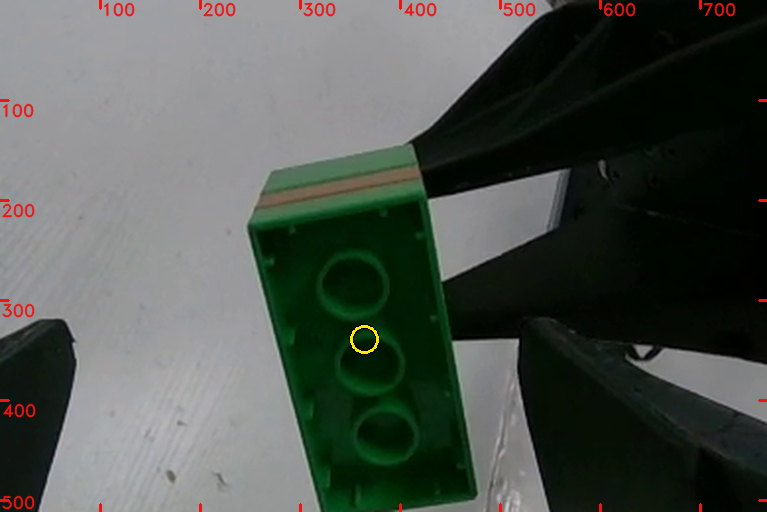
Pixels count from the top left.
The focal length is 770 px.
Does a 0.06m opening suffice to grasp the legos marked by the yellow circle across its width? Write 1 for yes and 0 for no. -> 1
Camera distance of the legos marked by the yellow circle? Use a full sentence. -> Seen from the camera, the legos marked by the yellow circle lies at a depth of 0.140m.
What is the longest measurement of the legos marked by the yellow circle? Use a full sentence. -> The longest visible dimension of the legos marked by the yellow circle is 0.069m.
